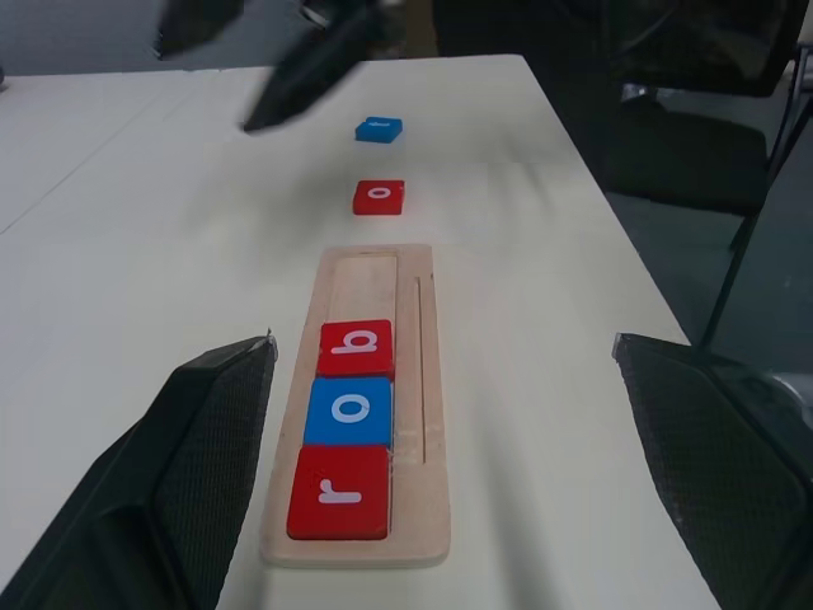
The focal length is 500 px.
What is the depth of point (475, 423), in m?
0.191
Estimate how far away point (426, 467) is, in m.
0.172
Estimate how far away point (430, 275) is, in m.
0.255
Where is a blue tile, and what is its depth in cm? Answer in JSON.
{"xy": [351, 407], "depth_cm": 18.6}
